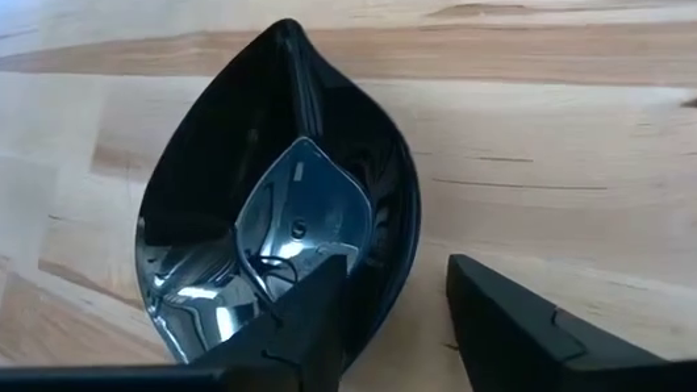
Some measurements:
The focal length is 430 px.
I'd like the distance from the camera to the glossy black leaf-shaped dish at (268, 211). [cm] A rough figure will do. Write numbers in words.
Answer:
Thirteen centimetres.
how far is pixel (76, 205) from the glossy black leaf-shaped dish at (268, 211) in real life
[cm] A rough figure will do. Write numbers in words.
Answer:
Eleven centimetres.
Which is closer to the camera if you compare pixel (76, 205) and pixel (552, 284)?
Answer:
Pixel (552, 284).
At what distance from the camera does pixel (84, 132) appear? [cm] A rough figure will do. Write numbers in words.
Answer:
Nineteen centimetres.
